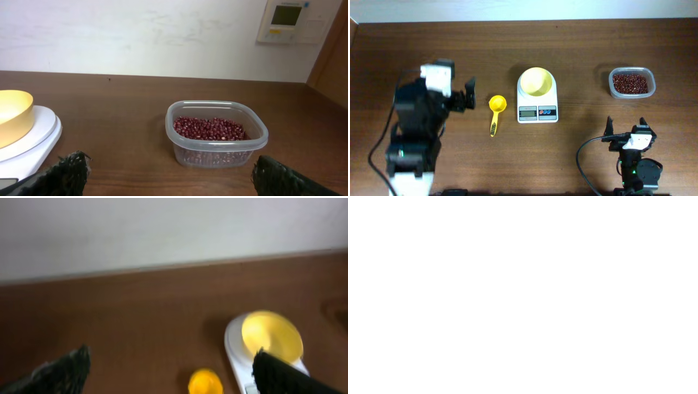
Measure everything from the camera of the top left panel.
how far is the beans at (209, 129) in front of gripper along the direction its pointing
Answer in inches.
Approx. 7.6 in.
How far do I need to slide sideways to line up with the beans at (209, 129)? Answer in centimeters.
Should be 6.5 cm right.
